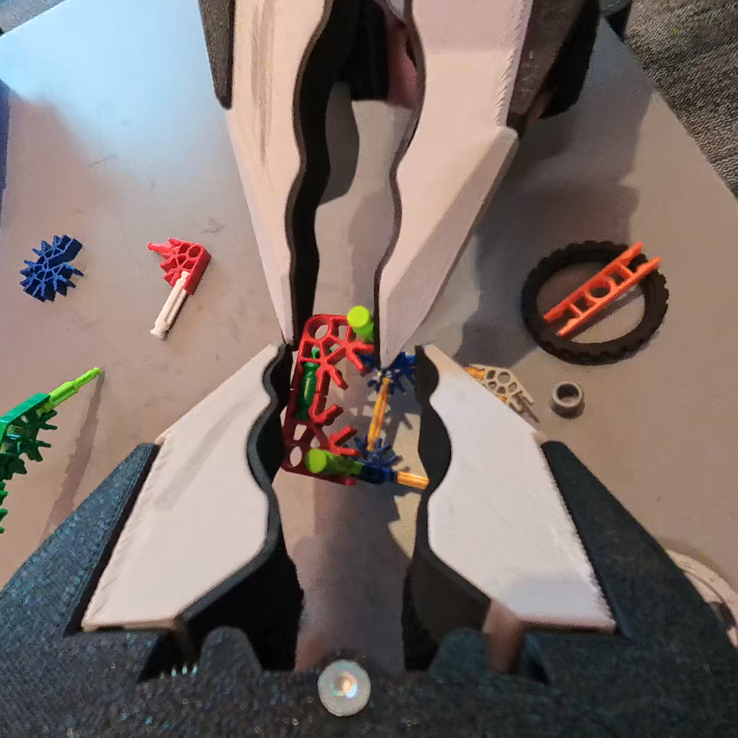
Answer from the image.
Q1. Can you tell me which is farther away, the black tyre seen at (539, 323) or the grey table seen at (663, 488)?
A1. the black tyre

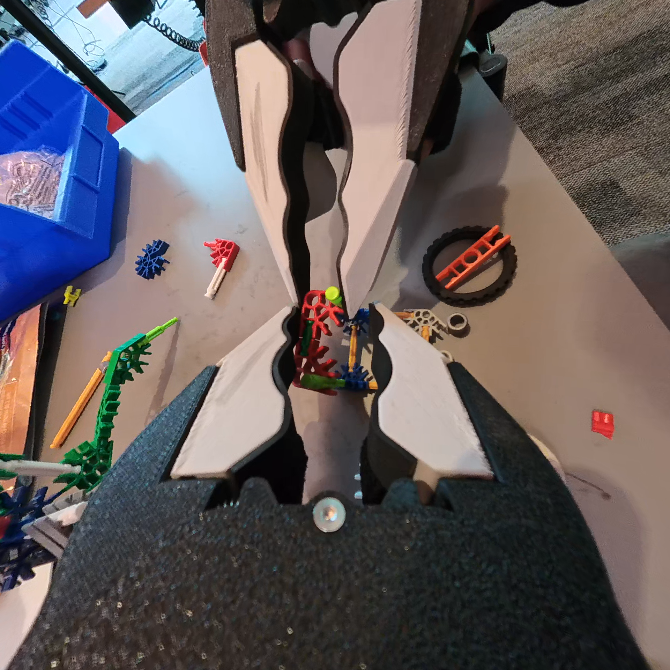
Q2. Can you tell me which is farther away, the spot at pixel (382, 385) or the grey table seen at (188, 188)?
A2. the grey table seen at (188, 188)

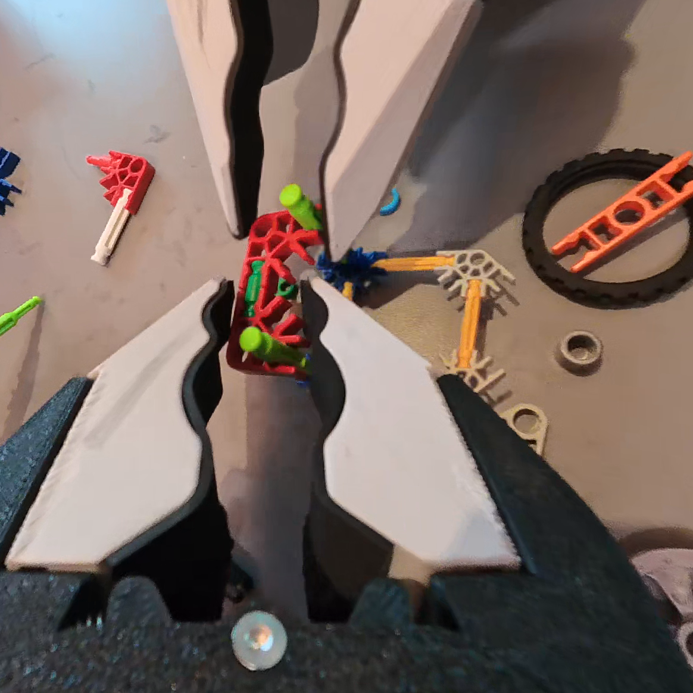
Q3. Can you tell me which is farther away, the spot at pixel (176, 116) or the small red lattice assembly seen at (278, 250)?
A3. the spot at pixel (176, 116)

